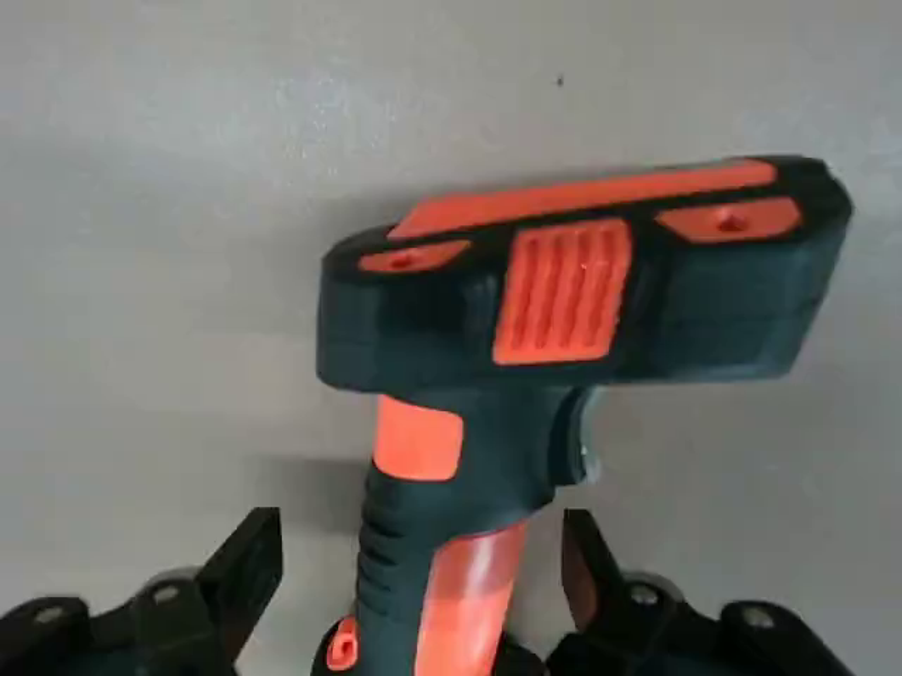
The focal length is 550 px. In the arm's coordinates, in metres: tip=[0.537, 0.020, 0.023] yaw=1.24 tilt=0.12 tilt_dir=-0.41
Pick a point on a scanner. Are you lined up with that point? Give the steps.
Scanner: pixel (564, 290)
Spot straight below the gripper: (424, 522)
Offset right in the picture ≈ 0.030 m
Offset up in the picture ≈ 0.074 m
Picture right, in the arm's axes = (cos(yaw), sin(yaw)) = (cos(1.24), sin(1.24)) = (0.325, 0.946)
Picture up, in the arm's axes = (-sin(yaw), cos(yaw)) = (-0.946, 0.325)
Move = offset right × picture right + offset up × picture up = 0.030 × (0.325, 0.946) + 0.074 × (-0.946, 0.325) = (-0.060, 0.052) m
New position = tip + move = (0.537, 0.020) + (-0.060, 0.052) = (0.477, 0.072) m
Distance to move = √((-0.060)² + 0.052²) = 0.079 m
Lined up (within 0.02 m)? 0.079 ≥ 0.02, so no
